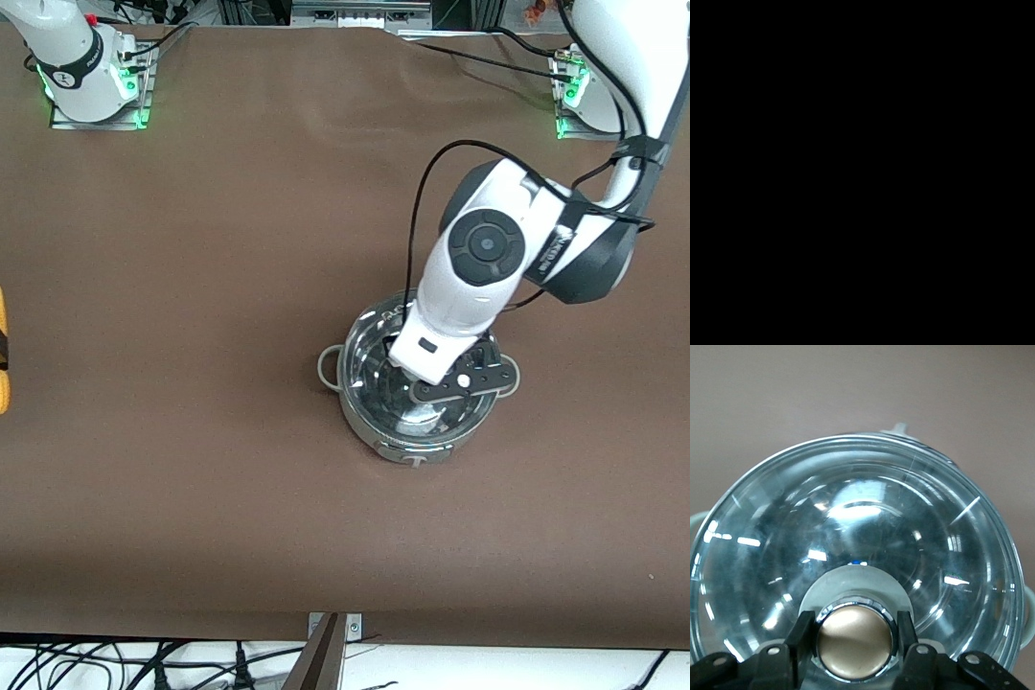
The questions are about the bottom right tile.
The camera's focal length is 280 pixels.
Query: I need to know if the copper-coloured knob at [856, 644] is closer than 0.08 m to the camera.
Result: no
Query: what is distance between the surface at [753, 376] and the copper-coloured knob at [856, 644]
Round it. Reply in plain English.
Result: Close to 0.32 m.
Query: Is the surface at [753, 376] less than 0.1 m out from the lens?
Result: no
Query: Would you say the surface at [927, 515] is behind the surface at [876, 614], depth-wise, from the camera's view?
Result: yes
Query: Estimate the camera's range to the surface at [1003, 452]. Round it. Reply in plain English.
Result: It's 0.33 m away.
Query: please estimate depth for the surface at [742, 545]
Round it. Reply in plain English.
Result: I'd say 0.21 m.
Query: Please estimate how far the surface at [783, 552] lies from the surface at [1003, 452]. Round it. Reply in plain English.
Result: It's about 0.28 m.
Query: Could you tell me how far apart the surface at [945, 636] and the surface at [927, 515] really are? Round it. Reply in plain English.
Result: Roughly 0.09 m.
